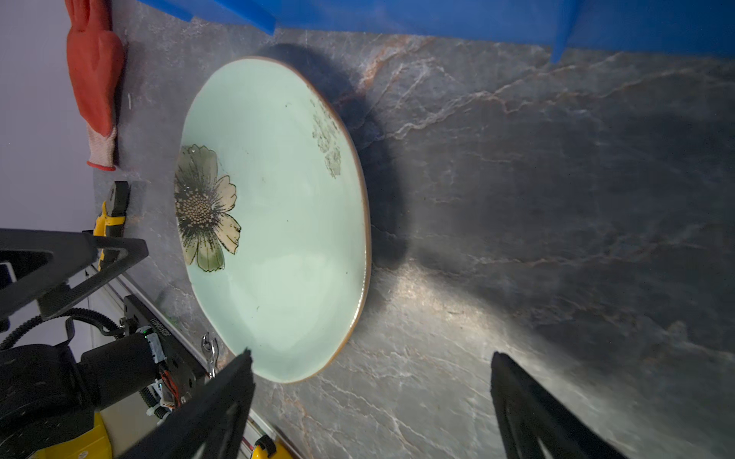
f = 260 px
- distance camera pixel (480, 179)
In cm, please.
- ~11.7 cm
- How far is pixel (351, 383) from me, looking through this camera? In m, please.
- ~0.171 m
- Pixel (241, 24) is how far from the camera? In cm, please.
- ~18.9 cm
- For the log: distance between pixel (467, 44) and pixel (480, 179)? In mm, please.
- ~56 mm
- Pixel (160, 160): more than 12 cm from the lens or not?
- Yep
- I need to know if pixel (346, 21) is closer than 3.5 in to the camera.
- Nope
